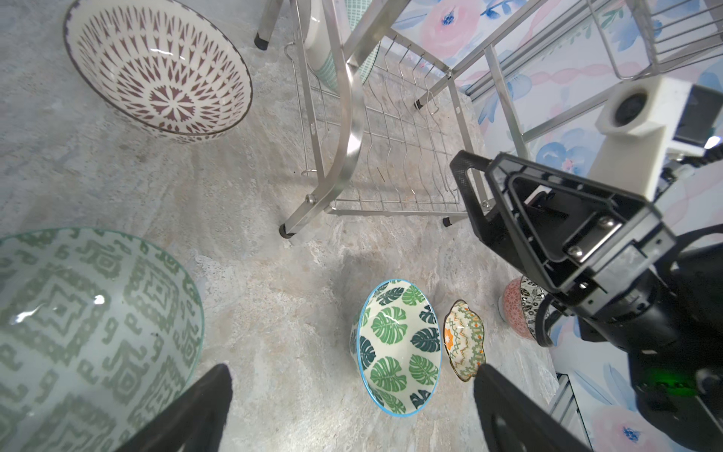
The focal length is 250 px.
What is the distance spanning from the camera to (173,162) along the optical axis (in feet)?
0.751

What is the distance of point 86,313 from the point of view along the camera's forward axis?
0.169 meters

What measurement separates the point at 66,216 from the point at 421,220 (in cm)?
40.0

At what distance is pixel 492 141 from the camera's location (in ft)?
2.356

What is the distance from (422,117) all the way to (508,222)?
0.418 m

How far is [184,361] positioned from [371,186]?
0.288 m

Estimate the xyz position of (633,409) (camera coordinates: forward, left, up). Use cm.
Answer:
(53.5, -58.9, -35.0)

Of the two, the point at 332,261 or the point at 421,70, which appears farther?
the point at 421,70

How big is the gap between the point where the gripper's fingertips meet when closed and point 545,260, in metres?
0.135

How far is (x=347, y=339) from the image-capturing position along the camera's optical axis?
0.289 meters

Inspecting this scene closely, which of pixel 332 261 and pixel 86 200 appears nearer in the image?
pixel 86 200

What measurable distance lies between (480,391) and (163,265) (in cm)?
19.1

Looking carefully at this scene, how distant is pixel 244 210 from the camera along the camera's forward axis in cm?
25.6

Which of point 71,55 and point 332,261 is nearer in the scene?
point 71,55

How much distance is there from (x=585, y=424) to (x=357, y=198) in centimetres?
75.8

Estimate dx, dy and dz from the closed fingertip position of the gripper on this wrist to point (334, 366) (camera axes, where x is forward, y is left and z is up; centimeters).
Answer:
(17.8, 2.2, -8.4)

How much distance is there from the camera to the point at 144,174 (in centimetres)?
21.3

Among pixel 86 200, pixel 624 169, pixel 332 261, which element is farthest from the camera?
pixel 332 261

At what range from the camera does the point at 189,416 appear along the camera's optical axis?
0.067 m

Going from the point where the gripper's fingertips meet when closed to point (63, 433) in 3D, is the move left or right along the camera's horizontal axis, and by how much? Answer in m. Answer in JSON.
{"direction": "left", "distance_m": 0.163}

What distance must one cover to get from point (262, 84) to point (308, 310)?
0.835 feet

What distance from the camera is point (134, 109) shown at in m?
0.205

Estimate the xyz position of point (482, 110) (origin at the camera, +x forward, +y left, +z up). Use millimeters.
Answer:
(735, -367, 328)

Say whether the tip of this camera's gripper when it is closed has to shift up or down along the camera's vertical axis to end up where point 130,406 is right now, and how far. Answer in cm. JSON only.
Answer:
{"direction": "down", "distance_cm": 5.1}

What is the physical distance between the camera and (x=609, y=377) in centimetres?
56.0

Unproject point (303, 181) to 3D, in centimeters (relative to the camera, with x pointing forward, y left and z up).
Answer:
(30.7, 6.3, 5.7)

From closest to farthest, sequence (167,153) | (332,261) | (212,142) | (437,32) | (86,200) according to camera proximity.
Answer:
1. (86,200)
2. (167,153)
3. (212,142)
4. (332,261)
5. (437,32)
